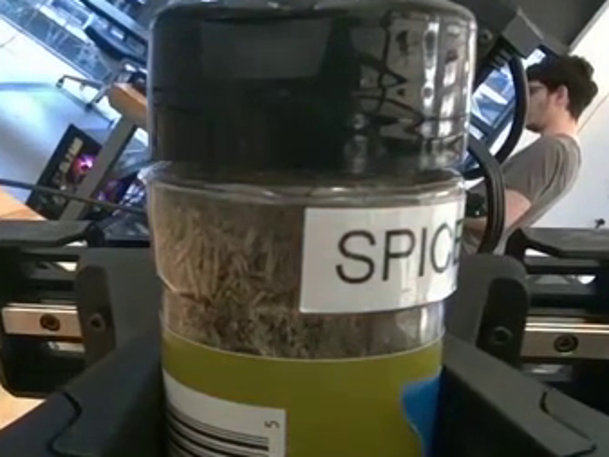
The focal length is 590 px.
The actual distance between the jar at (308, 262) and the surface at (358, 76) is close to 0.022m.
Between the surface at (67, 163) and the surface at (405, 40), the one closer to the camera is the surface at (405, 40).
The camera's distance to the surface at (84, 190) is greater than its distance to the jar at (308, 262) by 1.795m.
The distance between the camera and the surface at (121, 391) comes out to 0.070m.
In camera coordinates, the surface at (309, 385) has a depth of 0.070m.
